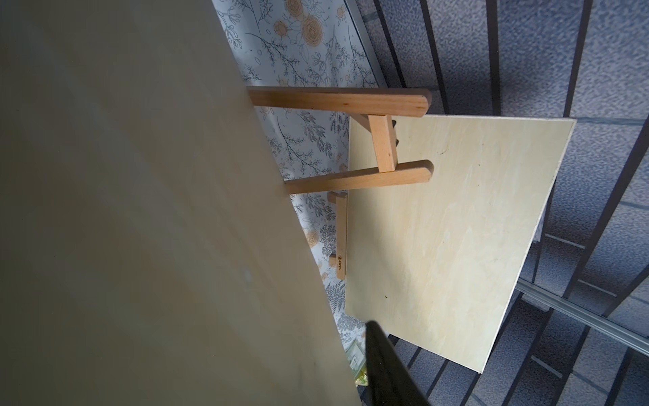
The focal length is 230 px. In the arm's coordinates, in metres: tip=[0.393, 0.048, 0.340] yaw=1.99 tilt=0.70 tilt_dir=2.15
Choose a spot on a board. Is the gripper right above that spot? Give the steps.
Board: at (440, 237)
Going straight down, the gripper lands at: (184, 175)
Gap right in the picture ≈ 0.324 m
Gap up in the picture ≈ -0.115 m
Picture right, in the arm's axes = (cos(yaw), sin(yaw)) = (cos(1.99), sin(1.99)) = (-0.407, 0.913)
Picture up, in the arm's axes = (-sin(yaw), cos(yaw)) = (-0.913, -0.407)
Move = gap right × picture right + gap up × picture up = 0.324 × (-0.407, 0.913) + (-0.115) × (-0.913, -0.407) = (-0.027, 0.343) m
Goal = tip + move = (0.393, 0.048) + (-0.027, 0.343) = (0.366, 0.391) m
Length of the move = √((-0.027)² + 0.343²) = 0.344 m
Lined up (within 0.02 m)? 0.344 ≥ 0.02, so no
